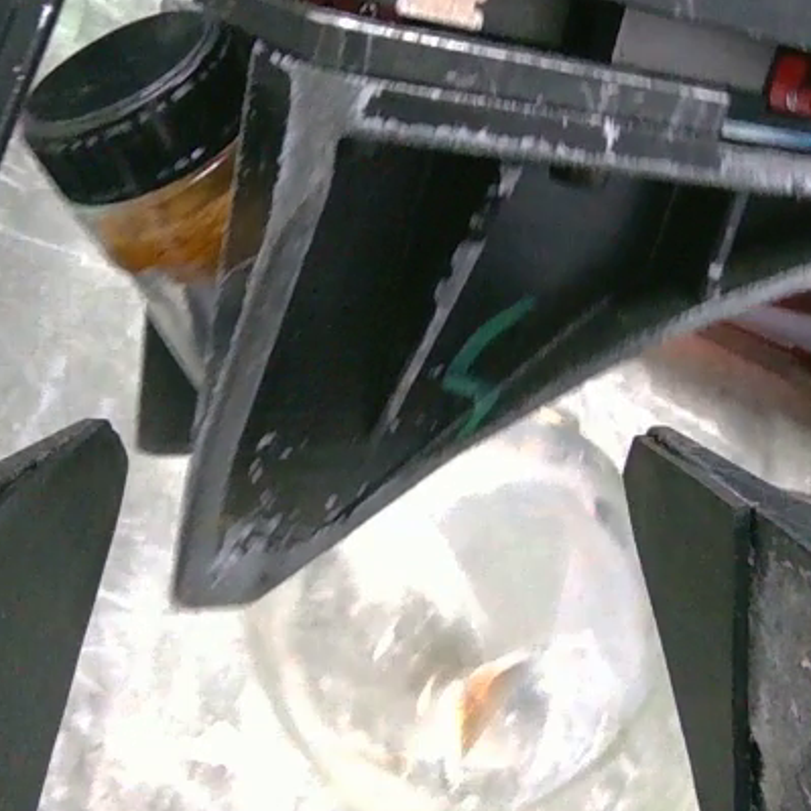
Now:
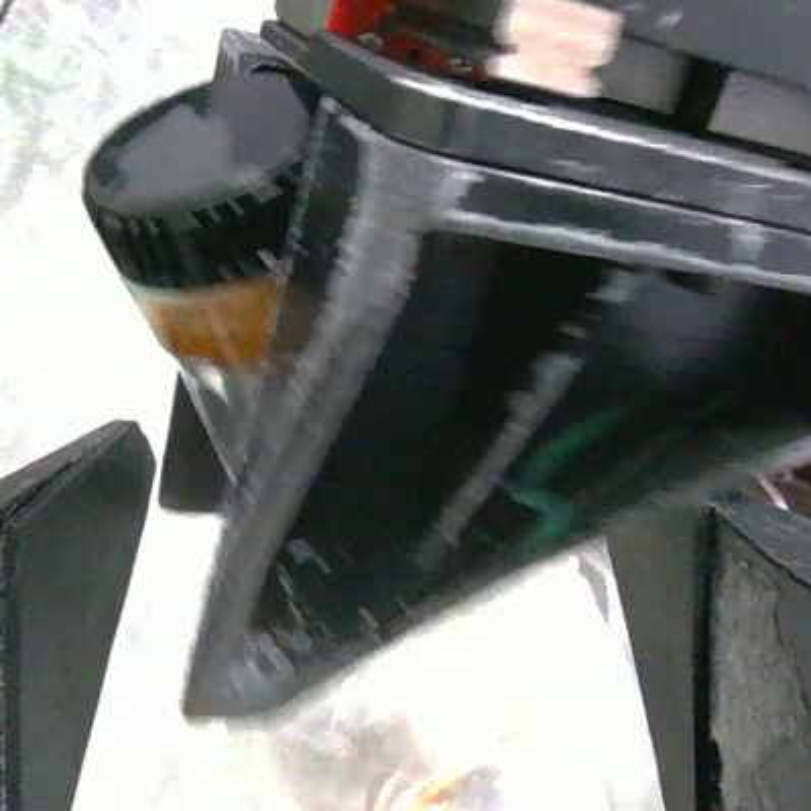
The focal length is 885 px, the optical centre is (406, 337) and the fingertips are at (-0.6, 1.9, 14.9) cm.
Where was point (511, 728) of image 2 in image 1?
[552, 626]
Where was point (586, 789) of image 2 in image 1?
[627, 686]
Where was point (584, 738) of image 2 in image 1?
[626, 639]
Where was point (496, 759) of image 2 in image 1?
[537, 654]
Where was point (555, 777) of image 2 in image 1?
[596, 673]
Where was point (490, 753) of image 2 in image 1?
[531, 648]
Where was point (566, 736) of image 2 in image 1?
[607, 636]
